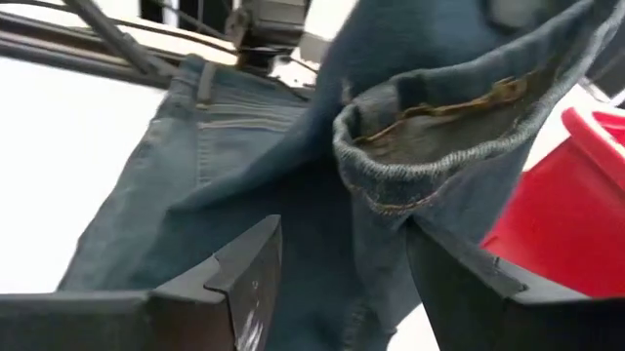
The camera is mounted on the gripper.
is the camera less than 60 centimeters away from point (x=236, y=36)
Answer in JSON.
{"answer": true}
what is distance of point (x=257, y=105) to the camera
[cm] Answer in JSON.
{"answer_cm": 44.7}
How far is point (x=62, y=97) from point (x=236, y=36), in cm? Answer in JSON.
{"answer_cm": 23.5}
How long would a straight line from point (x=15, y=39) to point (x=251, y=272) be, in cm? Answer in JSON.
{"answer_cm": 53.5}
